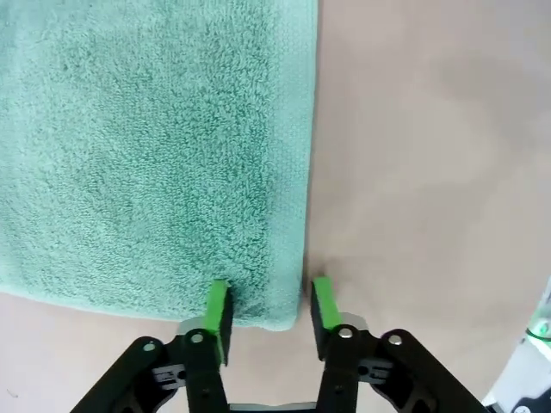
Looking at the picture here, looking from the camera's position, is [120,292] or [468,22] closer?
[468,22]

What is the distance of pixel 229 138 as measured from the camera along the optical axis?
128mm

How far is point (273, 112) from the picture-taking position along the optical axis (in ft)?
0.41

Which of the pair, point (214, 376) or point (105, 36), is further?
point (105, 36)

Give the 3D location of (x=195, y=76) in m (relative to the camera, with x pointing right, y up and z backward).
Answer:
(-0.033, 0.056, -0.118)

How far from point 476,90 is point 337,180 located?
8.3 centimetres

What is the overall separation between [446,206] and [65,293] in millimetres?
223

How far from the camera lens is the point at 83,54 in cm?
11.2

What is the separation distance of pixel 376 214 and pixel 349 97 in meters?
0.06

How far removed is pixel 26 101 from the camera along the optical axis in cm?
11.8

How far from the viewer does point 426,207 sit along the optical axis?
5.52 inches

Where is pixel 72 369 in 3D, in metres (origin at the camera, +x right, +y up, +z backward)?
(-0.158, -0.124, -0.186)

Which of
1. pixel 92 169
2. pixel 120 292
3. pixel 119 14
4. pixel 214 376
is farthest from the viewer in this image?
pixel 120 292

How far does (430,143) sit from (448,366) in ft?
0.54

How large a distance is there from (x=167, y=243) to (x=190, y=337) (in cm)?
5.7

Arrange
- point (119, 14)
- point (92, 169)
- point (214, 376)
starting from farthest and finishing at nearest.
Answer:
point (92, 169)
point (119, 14)
point (214, 376)

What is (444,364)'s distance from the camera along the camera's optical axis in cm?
18.2

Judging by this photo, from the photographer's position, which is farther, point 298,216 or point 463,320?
point 463,320

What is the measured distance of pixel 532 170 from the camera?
5.23 inches

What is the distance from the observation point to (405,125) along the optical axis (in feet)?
0.41

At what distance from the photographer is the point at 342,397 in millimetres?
73

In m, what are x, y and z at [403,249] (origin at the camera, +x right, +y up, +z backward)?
(0.065, -0.019, -0.148)

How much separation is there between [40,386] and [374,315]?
0.30m
